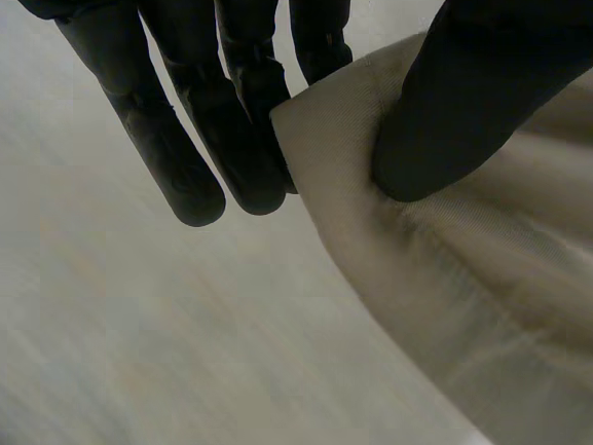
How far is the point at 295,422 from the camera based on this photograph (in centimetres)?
55.3

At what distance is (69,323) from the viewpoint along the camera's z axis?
0.566 metres

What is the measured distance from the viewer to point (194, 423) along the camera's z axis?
548mm

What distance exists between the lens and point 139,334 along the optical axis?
56.7cm

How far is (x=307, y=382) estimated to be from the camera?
1.850 feet

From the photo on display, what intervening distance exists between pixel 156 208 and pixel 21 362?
275 mm

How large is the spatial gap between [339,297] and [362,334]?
6.1 centimetres

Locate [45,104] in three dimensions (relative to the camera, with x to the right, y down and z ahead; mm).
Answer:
(-381, -180, 613)

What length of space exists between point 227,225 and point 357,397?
0.306 metres

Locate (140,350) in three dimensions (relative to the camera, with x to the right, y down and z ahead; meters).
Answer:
(-0.217, 0.178, 0.563)

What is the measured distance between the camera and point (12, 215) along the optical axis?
58.2cm

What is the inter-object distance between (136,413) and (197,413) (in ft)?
0.271

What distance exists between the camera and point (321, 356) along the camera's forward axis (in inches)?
22.51

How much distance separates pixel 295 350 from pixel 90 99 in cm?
48.8

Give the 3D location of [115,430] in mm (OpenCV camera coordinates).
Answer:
(-242, 278, 543)

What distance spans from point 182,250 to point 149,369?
169mm

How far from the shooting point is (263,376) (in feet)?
1.848

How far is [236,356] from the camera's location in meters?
0.567
